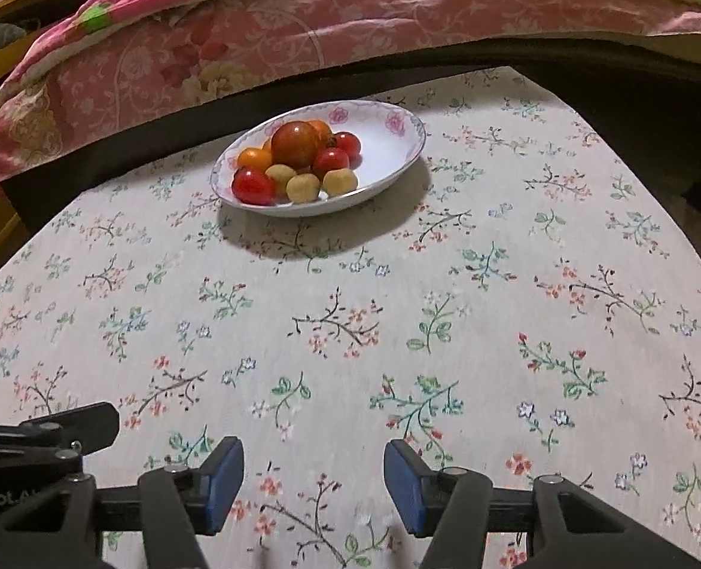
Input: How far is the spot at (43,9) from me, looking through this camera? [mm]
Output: I'd estimate 898 mm.
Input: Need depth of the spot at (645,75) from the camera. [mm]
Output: The depth is 415 mm.
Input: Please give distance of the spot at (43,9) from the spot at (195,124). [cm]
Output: 107.1 cm
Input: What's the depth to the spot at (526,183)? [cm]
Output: The depth is 33.6 cm.
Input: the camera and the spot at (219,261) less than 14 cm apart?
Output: no
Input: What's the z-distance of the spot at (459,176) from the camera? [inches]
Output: About 13.9 in from the camera.
